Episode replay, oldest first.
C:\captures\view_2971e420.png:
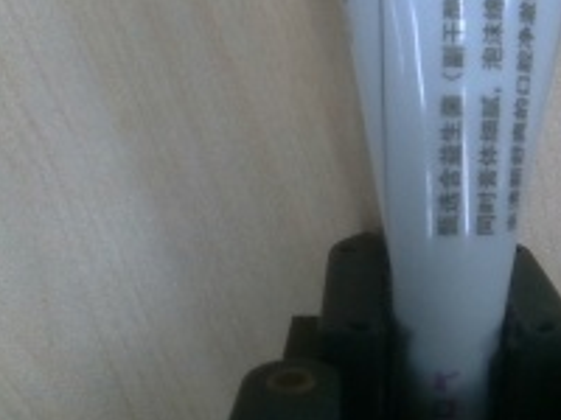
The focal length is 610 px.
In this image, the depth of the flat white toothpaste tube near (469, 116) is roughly 6 cm.
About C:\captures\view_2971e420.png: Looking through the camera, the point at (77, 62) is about 11 cm away.
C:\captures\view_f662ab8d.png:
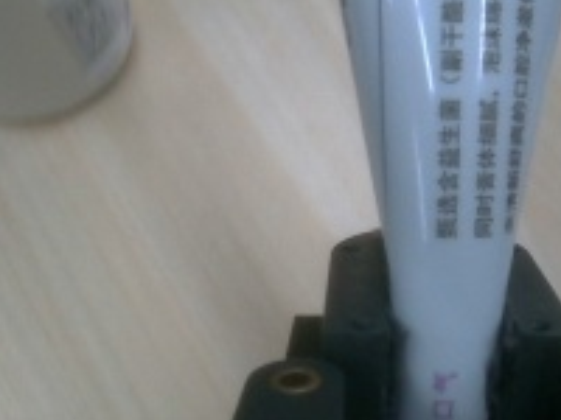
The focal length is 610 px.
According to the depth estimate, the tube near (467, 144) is 7 cm from the camera.
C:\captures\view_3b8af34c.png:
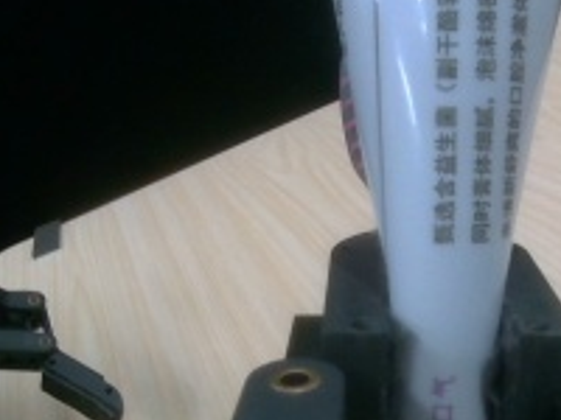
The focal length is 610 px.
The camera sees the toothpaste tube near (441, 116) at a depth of 7 cm.
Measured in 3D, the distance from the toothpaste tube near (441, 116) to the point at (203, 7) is 56 cm.
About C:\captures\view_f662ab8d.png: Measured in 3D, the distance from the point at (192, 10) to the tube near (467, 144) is 19 cm.
